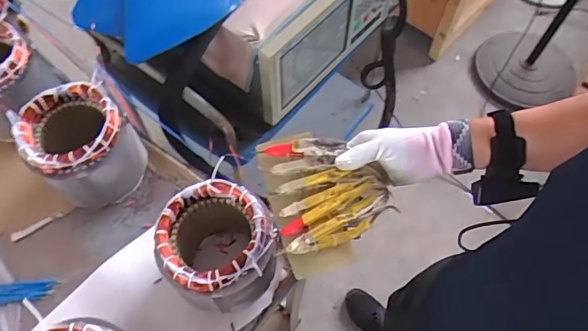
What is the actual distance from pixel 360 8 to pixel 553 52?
147.7 centimetres

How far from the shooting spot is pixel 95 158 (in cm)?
66.9

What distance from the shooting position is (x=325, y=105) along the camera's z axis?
5.876 feet

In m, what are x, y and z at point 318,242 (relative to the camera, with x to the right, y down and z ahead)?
(0.027, 0.088, 0.528)

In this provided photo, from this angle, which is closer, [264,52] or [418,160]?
[418,160]

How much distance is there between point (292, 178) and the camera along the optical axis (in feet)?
1.872

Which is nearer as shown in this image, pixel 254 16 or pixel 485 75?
pixel 254 16

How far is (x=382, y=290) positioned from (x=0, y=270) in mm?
1222

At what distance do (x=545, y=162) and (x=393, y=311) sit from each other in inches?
28.51

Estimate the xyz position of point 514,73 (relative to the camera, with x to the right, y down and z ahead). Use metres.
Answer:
(0.978, -0.410, 2.056)

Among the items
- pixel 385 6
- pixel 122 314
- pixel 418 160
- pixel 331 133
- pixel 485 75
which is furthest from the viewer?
pixel 485 75

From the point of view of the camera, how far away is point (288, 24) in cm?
90.1

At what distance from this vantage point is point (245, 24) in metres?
0.875

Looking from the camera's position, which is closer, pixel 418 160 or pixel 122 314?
pixel 418 160

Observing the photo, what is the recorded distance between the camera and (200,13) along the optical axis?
103.6cm

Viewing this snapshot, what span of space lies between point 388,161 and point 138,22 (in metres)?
0.696

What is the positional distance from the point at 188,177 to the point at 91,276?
8.62 inches

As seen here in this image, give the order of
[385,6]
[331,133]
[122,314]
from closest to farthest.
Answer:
[122,314] < [385,6] < [331,133]

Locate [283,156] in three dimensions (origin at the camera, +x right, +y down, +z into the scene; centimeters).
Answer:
(-1.3, -1.1, 57.6)

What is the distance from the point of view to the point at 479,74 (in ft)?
6.843

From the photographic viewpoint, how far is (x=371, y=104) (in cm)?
180.7

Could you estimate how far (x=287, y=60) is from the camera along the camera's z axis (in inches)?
36.96

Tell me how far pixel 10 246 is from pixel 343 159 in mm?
586
